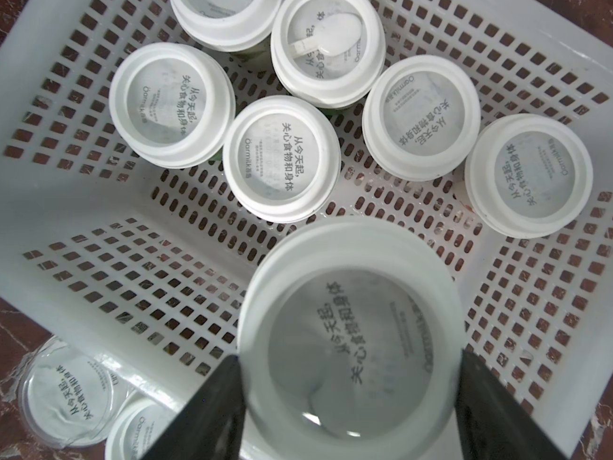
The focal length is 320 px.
Operator: gripper aperture needed for the yogurt cup located at [281, 149] (inches)?
Robot: approx. 2.7 inches
Operator: From where this photo was taken, how far away is the white lid located at [171, 88] (inches)?
Robot: approx. 7.7 inches
Operator: Can you estimate how far the white lid located at [171, 88] is from the basket located at [121, 247] (inches)?
Robot: approx. 4.3 inches
